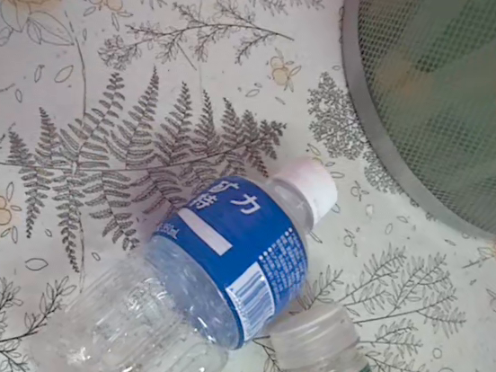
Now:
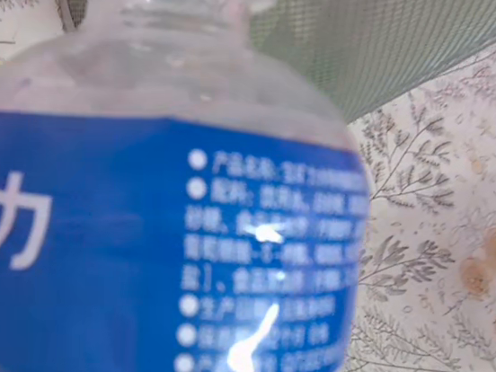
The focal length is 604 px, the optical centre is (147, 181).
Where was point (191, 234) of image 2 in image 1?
moved
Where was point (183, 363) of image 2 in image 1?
moved
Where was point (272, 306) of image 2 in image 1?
moved
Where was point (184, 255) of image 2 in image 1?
moved
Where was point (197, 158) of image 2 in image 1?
moved
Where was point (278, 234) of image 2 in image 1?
moved
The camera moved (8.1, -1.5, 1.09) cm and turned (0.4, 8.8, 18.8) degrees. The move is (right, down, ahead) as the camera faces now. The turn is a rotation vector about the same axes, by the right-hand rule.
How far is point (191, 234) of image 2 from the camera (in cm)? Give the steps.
Same point in image 1: it moved, so can't triangulate
Estimated depth ~ 6.2 cm
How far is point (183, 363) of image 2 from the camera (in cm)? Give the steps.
Same point in image 1: it moved, so can't triangulate
Estimated depth ~ 6.2 cm
